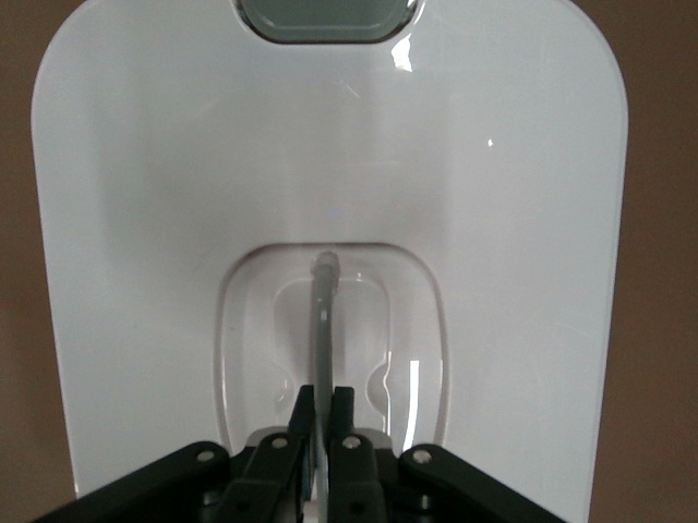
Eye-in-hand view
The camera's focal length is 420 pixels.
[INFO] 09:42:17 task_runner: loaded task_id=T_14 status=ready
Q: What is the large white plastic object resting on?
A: A brown surface
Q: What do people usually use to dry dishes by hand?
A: A dish towel
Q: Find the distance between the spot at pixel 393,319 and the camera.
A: 16.8 centimeters
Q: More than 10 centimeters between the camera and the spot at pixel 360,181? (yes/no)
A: yes
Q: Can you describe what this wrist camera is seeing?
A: A glossy white plastic panel with rounded corners fills most of the view, with a grey-green piece at its top edge and a recessed clear area near the middle. Black gripper fingers reach in from the bottom, around a thin grey bar that runs over the recess. Brown shows on both sides of the panel.
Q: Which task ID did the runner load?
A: The runner loaded task ID T_14.
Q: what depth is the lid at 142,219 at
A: 16.2 centimeters
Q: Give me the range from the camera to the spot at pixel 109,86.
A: 15.3 centimeters
